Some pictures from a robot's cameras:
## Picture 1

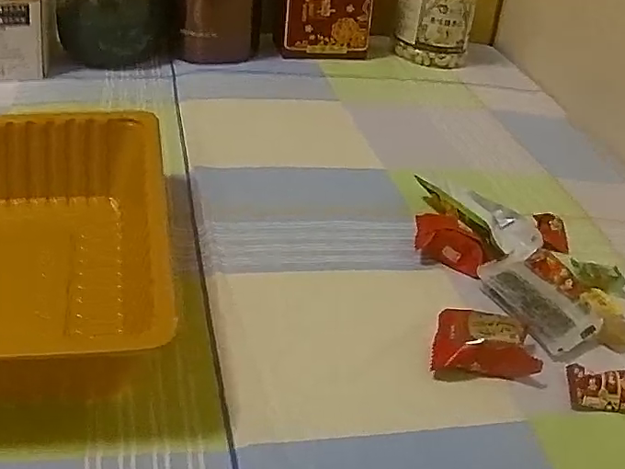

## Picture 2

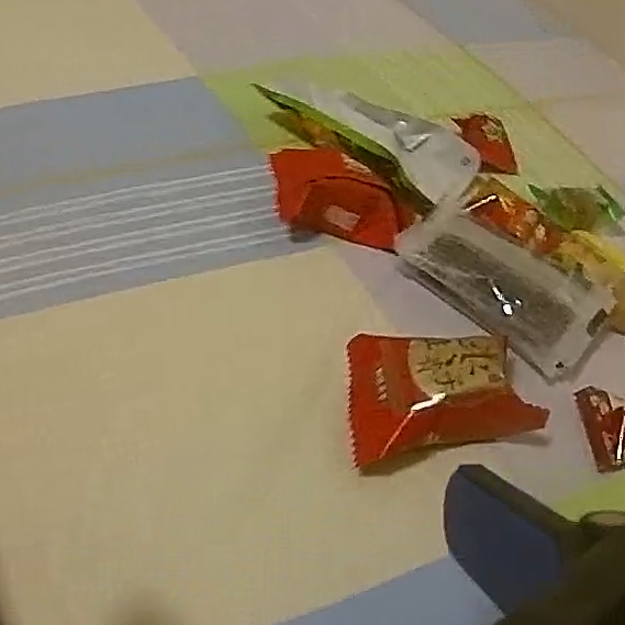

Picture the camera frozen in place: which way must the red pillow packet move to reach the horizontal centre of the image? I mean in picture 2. Left.
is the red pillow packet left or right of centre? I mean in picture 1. Right.
